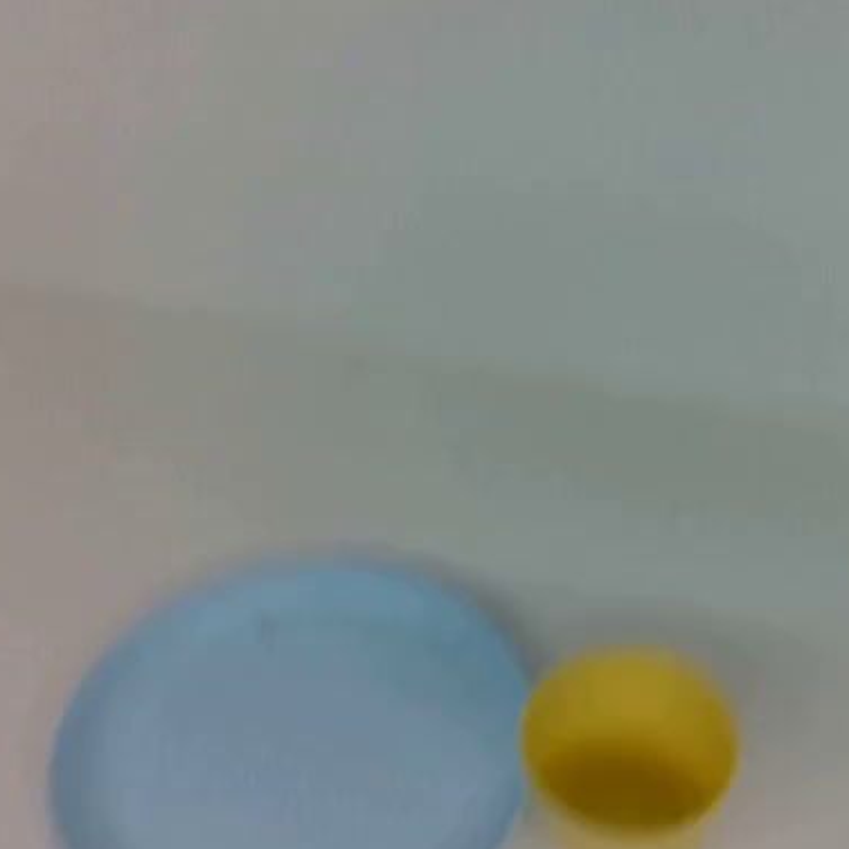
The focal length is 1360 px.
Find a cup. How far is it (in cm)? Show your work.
Location: (629, 733)
Edges: (528, 765), (735, 765)
Apparent size = 735 - 528 = 207 px
Actual size: about 7.7 cm
Distance from the camera = focal length * actual size / apparent size = 1360 * 7.7 / 207 = 50.6 cm
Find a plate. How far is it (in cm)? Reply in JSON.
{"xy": [298, 733], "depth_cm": 55.7}
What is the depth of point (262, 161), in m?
0.663
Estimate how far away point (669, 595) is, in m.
0.614
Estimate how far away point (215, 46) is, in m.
0.625
